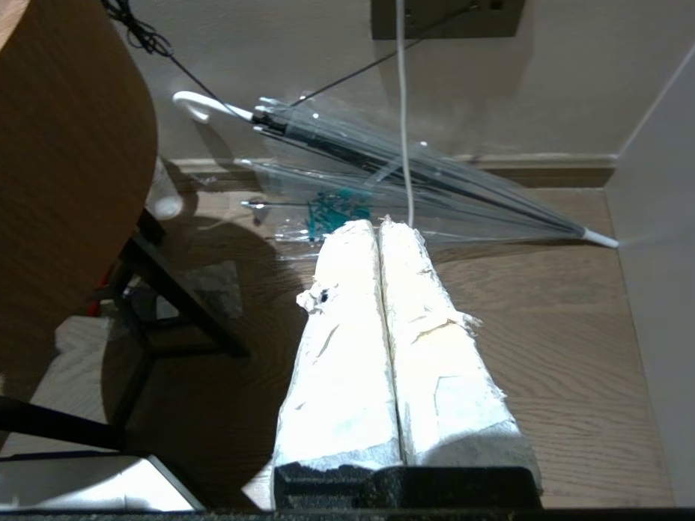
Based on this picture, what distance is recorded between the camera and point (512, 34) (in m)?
0.578

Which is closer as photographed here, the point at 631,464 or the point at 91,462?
the point at 91,462

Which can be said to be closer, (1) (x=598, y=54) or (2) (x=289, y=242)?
(1) (x=598, y=54)

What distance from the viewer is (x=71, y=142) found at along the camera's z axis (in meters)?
0.279

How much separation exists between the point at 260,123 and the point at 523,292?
0.469 metres

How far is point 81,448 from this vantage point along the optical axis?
605 mm

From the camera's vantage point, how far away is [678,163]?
611 millimetres

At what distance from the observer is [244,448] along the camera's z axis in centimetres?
66.5

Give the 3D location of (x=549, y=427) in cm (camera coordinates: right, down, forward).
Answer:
(27.6, 22.9, 66.5)

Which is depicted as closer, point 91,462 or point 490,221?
point 91,462

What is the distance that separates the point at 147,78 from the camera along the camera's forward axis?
2.136ft

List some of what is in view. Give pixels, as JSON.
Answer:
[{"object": "clear umbrella", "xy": [419, 173]}]

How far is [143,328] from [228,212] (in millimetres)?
244

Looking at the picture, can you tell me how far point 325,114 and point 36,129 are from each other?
1.576ft

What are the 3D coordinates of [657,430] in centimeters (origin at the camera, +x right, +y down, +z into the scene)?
(41.5, 22.7, 65.1)

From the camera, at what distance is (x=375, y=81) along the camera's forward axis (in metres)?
0.656

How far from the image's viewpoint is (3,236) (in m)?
0.257

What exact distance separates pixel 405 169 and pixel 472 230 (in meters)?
0.161
